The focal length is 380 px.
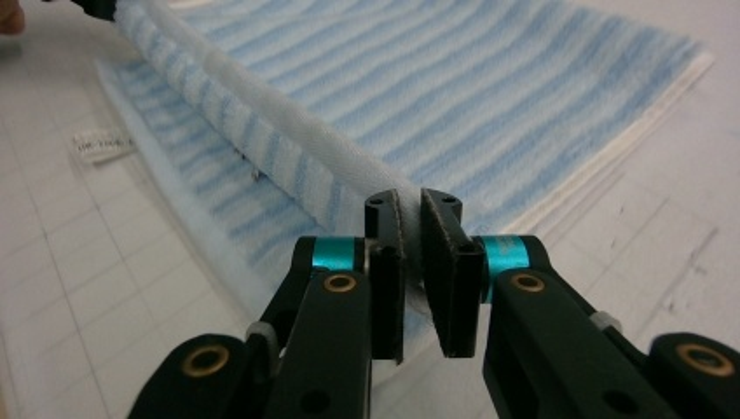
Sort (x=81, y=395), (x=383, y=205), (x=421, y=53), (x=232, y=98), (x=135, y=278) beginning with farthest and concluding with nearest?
1. (x=421, y=53)
2. (x=232, y=98)
3. (x=135, y=278)
4. (x=81, y=395)
5. (x=383, y=205)

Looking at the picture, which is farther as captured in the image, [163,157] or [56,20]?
[56,20]

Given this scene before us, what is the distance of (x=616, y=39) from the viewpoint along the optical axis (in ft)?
0.65

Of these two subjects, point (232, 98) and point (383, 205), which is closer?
point (383, 205)

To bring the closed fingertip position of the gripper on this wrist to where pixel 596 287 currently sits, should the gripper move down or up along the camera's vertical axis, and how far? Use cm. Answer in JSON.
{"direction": "down", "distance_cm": 2.2}

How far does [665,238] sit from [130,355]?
0.21m

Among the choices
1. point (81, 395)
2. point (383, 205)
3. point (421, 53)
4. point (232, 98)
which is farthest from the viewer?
point (421, 53)

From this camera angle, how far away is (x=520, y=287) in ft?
0.21

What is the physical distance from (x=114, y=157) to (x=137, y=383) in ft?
0.41

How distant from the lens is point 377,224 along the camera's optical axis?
3.60 inches

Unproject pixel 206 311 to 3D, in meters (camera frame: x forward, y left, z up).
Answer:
(0.143, 0.061, -0.039)

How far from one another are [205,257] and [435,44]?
0.19 metres

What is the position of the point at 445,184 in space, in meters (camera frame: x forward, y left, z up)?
(0.172, -0.035, 0.011)

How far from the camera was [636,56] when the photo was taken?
19.1cm

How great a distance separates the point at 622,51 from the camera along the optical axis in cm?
19.5

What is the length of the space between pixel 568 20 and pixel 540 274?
0.20 meters

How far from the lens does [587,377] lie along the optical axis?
46 mm

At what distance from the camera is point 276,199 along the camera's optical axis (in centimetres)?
17.2

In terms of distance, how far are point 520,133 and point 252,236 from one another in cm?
13.7

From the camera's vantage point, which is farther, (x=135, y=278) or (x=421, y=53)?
(x=421, y=53)

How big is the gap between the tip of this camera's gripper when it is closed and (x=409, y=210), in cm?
0.9

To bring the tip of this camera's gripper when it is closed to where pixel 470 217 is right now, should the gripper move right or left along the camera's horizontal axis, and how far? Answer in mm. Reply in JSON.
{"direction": "right", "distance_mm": 34}

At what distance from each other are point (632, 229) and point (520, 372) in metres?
0.12

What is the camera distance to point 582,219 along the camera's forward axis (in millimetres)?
156

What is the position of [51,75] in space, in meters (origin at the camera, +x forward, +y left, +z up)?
(0.251, 0.212, 0.089)

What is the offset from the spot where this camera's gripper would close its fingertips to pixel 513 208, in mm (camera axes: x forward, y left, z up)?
(49, -53, 7)

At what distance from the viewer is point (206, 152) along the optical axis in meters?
0.19
